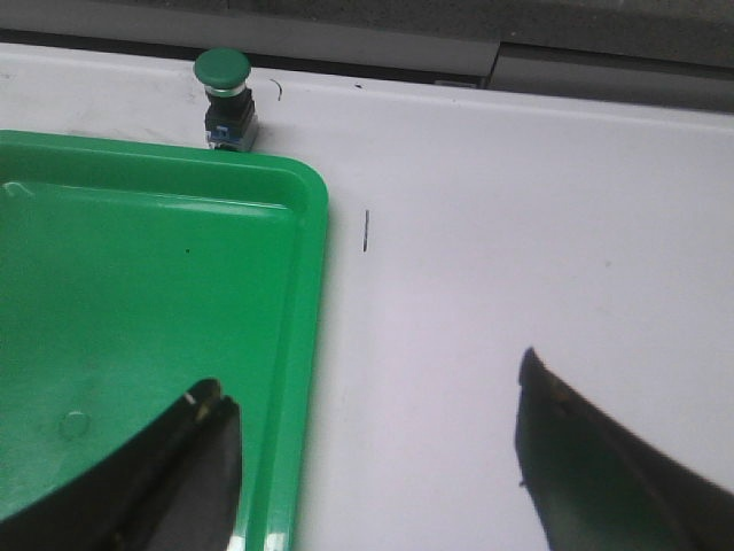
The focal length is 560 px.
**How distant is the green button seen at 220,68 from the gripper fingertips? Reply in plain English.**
The straight-line distance between the gripper tips and the green button seen at 220,68 is 33.0 cm.

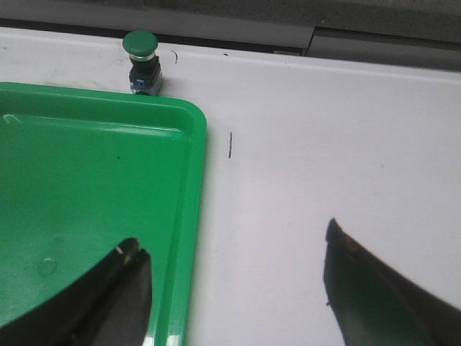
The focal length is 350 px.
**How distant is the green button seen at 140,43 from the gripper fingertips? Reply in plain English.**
The straight-line distance between the gripper tips and the green button seen at 140,43 is 32.9 cm.

